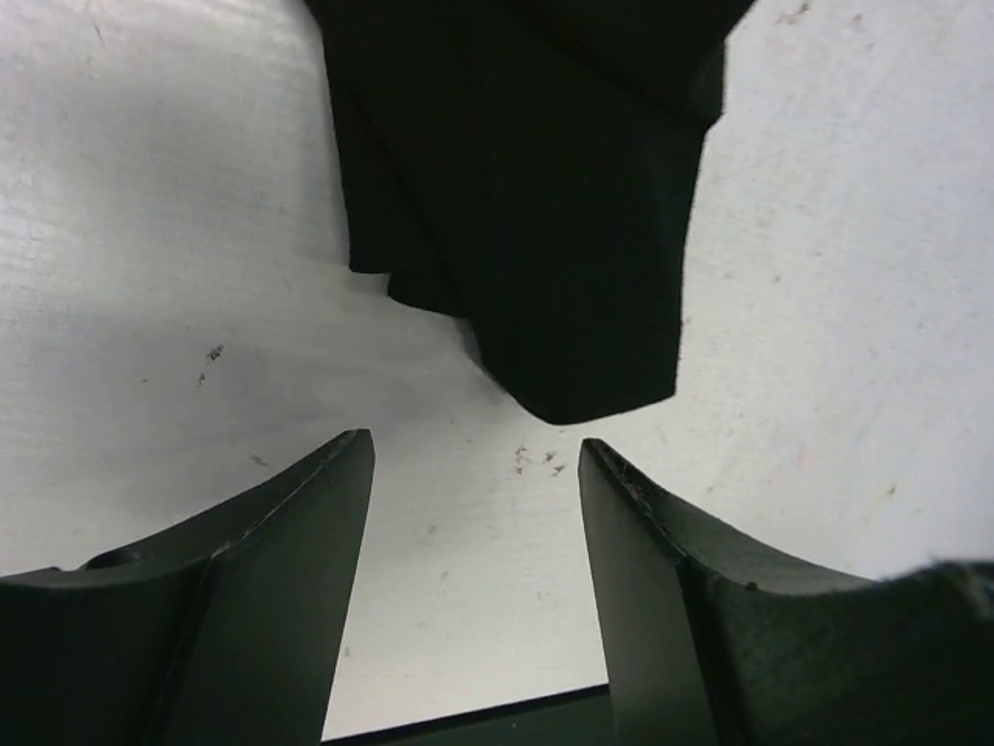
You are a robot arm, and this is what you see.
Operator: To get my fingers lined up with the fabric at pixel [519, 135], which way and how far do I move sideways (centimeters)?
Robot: right 1.0 centimeters
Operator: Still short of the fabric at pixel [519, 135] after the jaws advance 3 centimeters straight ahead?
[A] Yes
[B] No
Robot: [A] Yes
